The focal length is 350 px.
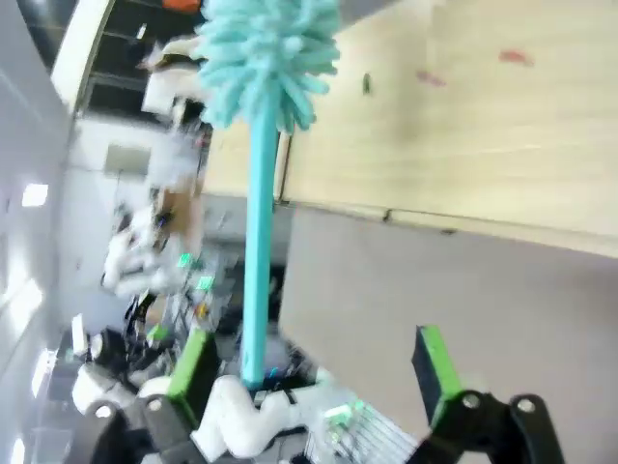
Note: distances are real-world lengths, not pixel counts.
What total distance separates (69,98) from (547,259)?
5.139 metres

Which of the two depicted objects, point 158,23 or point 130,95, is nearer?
point 158,23

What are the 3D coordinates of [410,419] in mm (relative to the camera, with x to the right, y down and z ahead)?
(204, 361, 620)

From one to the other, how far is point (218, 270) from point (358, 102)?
209.2 centimetres

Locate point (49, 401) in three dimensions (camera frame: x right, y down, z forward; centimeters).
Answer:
(-329.2, 205.6, 320.3)

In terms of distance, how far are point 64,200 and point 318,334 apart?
508.3 centimetres

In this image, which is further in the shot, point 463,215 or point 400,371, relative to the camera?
point 400,371

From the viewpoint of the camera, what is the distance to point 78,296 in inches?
189.31

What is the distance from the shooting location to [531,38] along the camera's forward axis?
15.6 centimetres

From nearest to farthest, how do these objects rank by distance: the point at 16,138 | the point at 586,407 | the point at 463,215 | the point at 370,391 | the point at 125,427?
the point at 125,427 → the point at 463,215 → the point at 586,407 → the point at 370,391 → the point at 16,138

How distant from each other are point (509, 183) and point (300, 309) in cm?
88.2

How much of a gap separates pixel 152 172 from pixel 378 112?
512.0 centimetres

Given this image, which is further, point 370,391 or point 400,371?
point 370,391

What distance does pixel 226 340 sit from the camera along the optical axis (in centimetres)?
256.9

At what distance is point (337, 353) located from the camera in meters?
0.849

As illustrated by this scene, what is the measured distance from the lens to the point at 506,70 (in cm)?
17.4

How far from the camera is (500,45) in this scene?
6.92 inches

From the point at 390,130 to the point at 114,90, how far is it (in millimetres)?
5180

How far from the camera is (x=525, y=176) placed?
0.165 m

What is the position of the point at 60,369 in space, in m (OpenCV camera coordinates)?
(-3.608, 1.888, 3.903)

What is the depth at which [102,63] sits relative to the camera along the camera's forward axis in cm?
381.3

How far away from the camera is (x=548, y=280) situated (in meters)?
0.423

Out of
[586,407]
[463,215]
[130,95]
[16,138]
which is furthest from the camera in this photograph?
[130,95]
